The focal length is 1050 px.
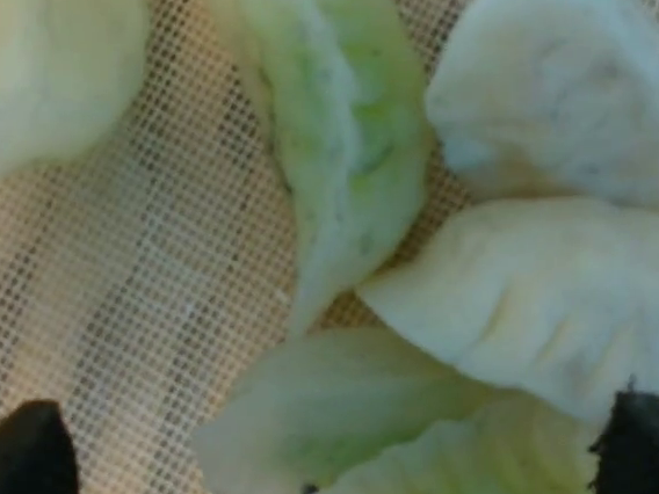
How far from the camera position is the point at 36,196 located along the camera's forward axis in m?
0.154

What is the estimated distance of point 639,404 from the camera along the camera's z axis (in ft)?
0.373

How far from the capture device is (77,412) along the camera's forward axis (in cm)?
15.1

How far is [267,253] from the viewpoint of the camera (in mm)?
153

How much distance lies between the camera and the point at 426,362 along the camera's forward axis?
0.465 ft

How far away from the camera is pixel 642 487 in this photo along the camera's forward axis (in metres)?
0.106

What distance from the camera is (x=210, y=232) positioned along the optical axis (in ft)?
0.504

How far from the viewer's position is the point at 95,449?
150 millimetres

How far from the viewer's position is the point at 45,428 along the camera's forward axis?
106mm
